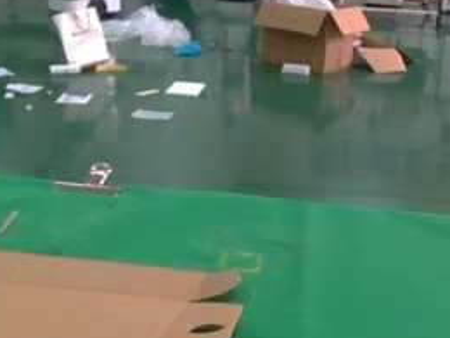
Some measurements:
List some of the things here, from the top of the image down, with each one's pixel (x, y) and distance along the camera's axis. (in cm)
clear plastic bag: [154, 30], 469.1 cm
open cardboard box: [291, 33], 416.7 cm
metal binder clip: [101, 172], 80.8 cm

